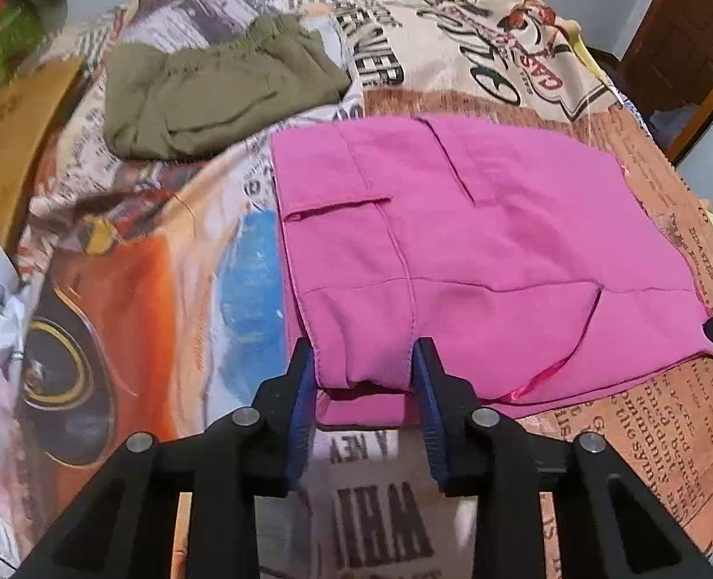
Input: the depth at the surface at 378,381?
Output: 12.6 centimeters
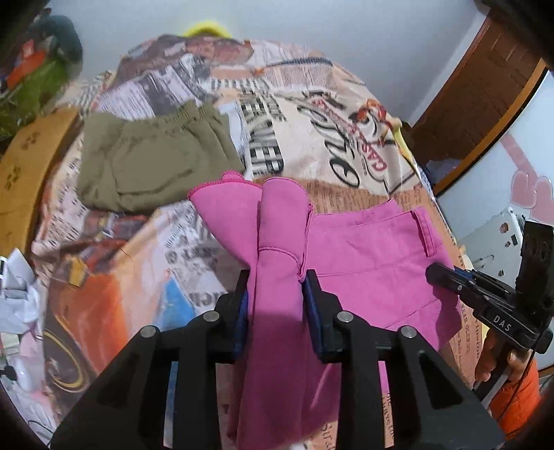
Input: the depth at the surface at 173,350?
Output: 6.2 centimeters
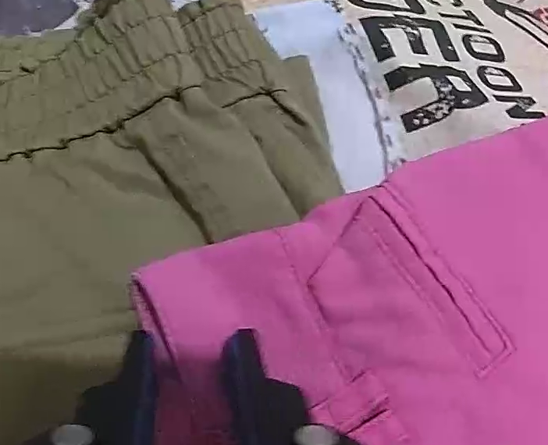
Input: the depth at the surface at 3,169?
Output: 13.8 centimeters
